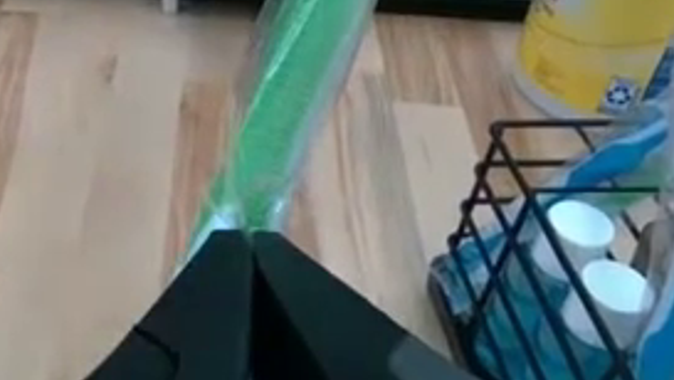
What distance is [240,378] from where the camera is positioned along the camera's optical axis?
0.07 metres

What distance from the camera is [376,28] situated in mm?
574

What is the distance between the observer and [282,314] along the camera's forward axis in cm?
8.2

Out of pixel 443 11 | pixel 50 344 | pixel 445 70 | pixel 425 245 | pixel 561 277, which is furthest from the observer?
pixel 443 11

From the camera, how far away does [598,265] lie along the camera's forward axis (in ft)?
0.97

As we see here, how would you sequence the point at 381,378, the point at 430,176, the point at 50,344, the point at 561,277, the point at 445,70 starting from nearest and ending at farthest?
the point at 381,378, the point at 561,277, the point at 50,344, the point at 430,176, the point at 445,70

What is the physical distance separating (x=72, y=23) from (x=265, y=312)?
48.3 centimetres

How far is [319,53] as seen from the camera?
10.5 centimetres

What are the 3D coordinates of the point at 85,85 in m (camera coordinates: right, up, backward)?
(-0.156, 0.065, -0.475)

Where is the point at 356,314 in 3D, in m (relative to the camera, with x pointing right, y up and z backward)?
(0.001, -0.012, -0.081)

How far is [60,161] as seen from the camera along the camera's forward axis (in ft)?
1.39

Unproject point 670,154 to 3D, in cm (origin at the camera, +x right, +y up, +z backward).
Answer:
(8.9, 1.1, -24.2)

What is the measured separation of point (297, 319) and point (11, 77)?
0.44m

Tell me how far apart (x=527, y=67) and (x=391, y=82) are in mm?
84

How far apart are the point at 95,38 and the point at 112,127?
9.3 centimetres

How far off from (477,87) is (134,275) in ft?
0.88

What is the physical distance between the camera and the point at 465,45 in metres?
0.57

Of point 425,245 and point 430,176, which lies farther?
point 430,176

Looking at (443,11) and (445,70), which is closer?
(445,70)

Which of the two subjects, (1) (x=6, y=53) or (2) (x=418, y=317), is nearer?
(2) (x=418, y=317)

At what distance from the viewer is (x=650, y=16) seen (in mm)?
465

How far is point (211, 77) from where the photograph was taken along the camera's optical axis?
0.50 m

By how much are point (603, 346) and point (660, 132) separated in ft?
0.26
